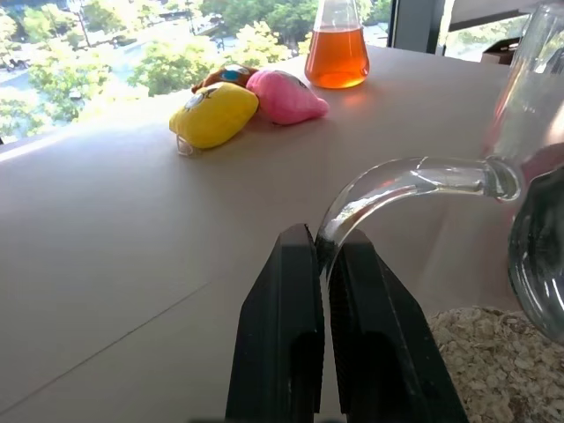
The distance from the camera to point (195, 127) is 14.8 in.
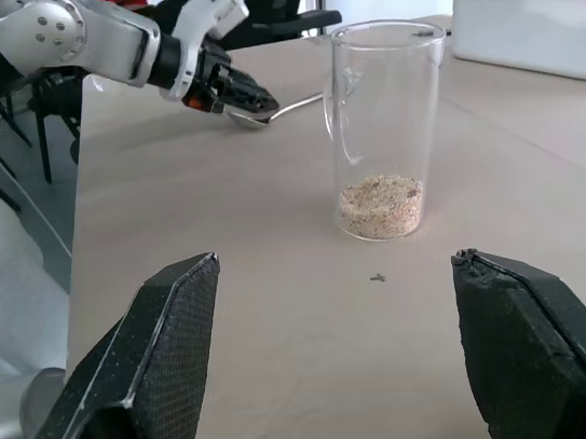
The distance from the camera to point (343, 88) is 9.3 in.
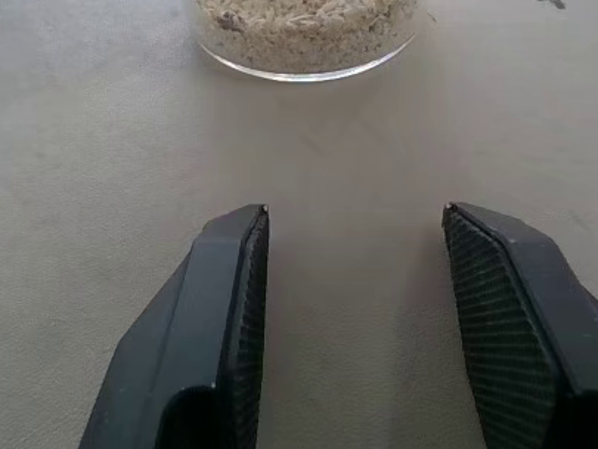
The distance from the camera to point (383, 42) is 5.4 in.
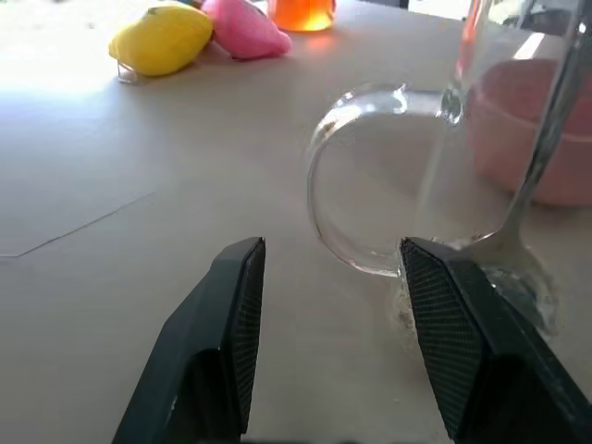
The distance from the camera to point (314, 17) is 20.1 in.
